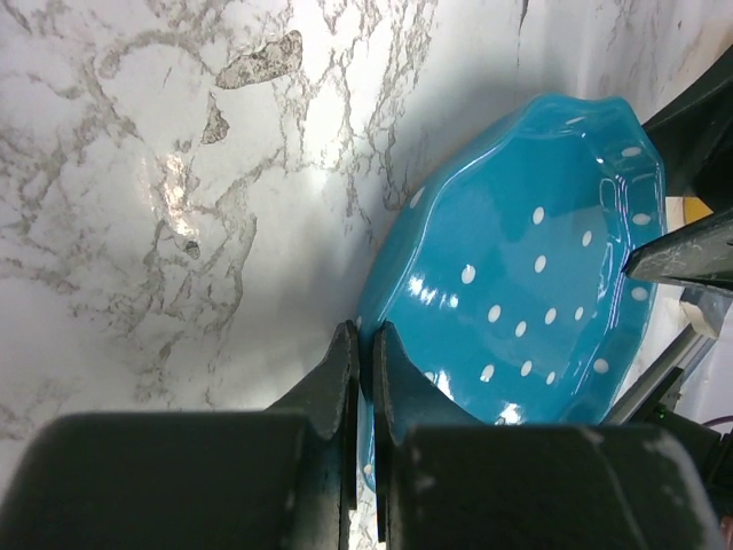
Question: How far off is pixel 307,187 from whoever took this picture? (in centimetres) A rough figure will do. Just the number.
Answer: 13

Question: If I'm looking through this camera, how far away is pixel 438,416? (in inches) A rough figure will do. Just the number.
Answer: 3

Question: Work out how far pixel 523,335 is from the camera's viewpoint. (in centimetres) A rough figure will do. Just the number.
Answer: 21

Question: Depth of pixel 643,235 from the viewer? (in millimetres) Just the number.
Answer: 227

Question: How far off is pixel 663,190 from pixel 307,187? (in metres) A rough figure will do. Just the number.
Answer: 0.18

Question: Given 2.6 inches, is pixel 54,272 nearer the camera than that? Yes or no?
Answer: no

